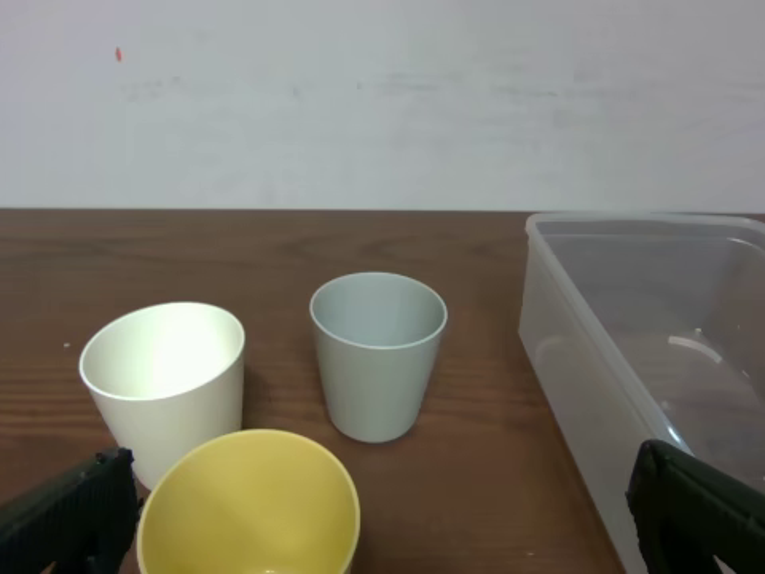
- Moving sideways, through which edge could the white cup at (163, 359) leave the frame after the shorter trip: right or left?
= left
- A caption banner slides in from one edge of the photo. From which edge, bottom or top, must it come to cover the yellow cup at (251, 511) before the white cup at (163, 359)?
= bottom
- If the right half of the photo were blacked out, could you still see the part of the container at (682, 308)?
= no
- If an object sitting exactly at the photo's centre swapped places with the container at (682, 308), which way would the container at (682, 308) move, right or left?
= left
